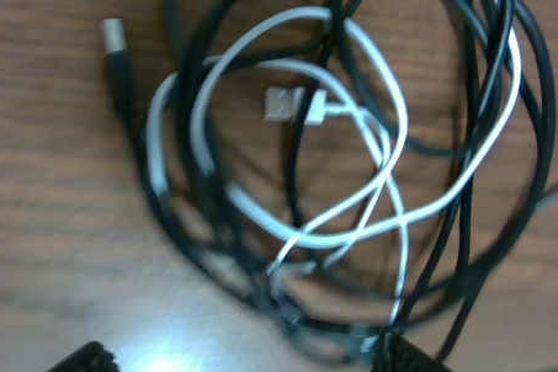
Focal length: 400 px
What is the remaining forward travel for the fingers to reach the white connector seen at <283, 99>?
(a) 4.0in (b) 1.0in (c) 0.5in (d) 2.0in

(a)

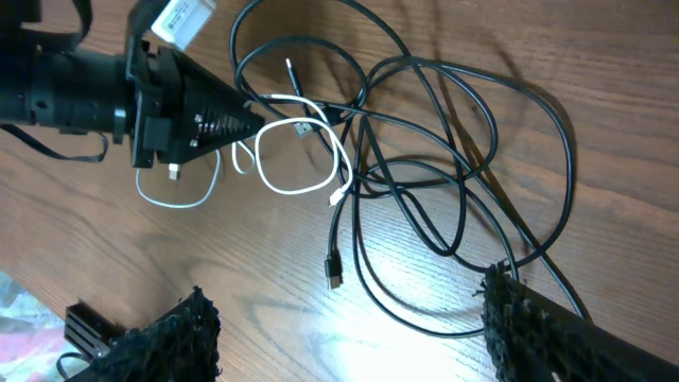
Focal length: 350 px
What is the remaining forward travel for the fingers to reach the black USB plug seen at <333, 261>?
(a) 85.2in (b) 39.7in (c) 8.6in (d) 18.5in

(c)

